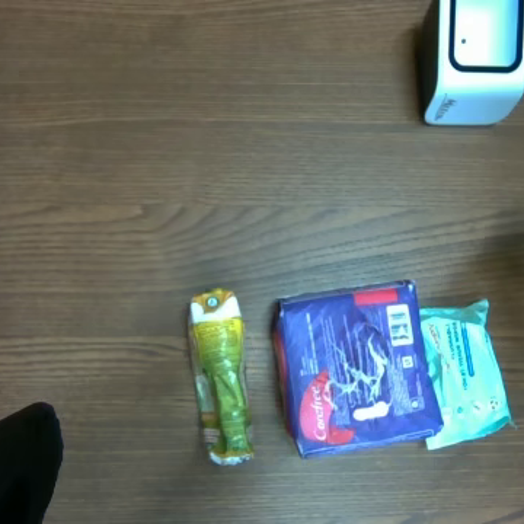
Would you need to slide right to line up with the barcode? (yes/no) Yes
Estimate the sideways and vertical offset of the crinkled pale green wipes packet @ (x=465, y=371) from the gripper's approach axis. Right by 14.6 centimeters and down by 19.9 centimeters
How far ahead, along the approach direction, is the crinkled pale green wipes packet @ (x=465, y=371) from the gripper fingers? 26.4 centimeters
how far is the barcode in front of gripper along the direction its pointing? 26.7 centimeters
